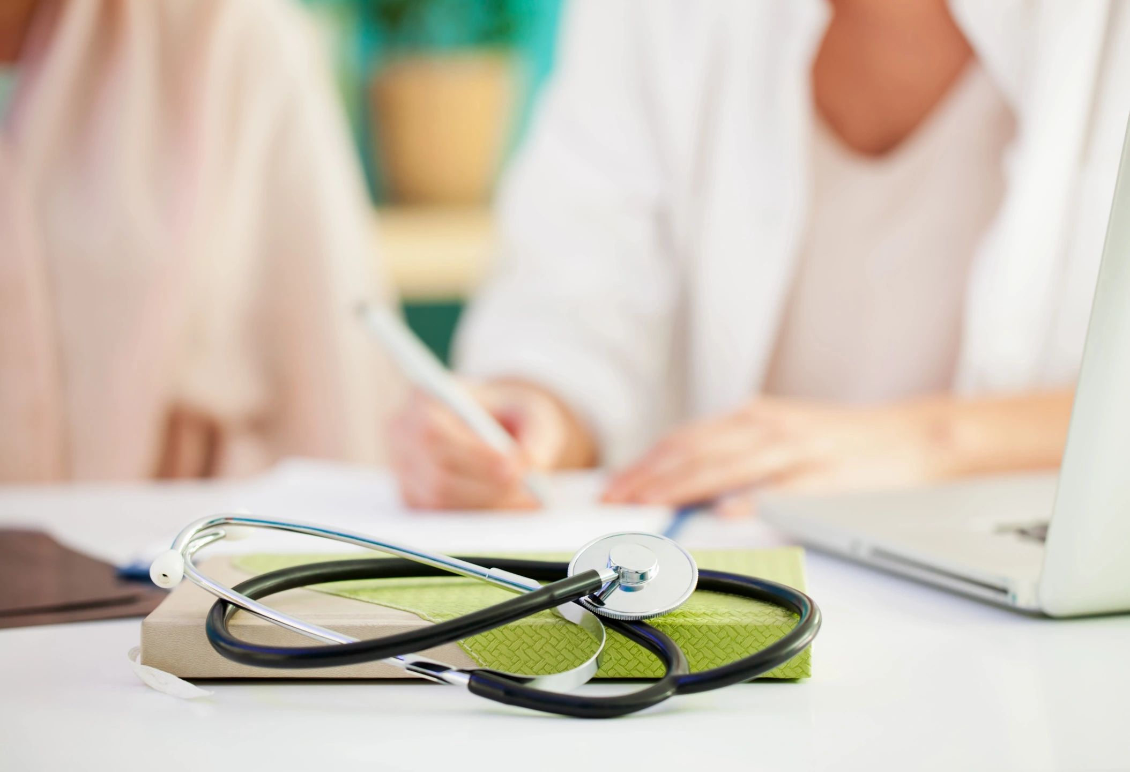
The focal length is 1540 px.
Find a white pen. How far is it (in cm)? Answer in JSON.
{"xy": [441, 384], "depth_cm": 74.1}
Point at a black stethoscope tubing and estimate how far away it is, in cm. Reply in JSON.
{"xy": [513, 611], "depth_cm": 44.0}
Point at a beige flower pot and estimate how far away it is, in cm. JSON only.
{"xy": [443, 124], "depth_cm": 192.9}
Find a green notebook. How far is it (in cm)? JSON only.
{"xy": [565, 642], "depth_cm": 46.9}
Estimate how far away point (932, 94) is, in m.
1.053
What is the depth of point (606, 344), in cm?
103.3
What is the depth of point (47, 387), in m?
1.085
